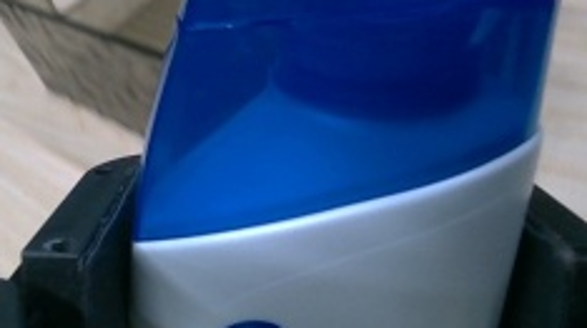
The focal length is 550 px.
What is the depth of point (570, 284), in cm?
6.8
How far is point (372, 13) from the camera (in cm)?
6.1
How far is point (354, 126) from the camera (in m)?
0.066
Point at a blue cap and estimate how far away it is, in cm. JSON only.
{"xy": [357, 51], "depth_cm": 6.3}
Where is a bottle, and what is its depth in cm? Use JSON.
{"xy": [344, 141], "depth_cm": 6.6}
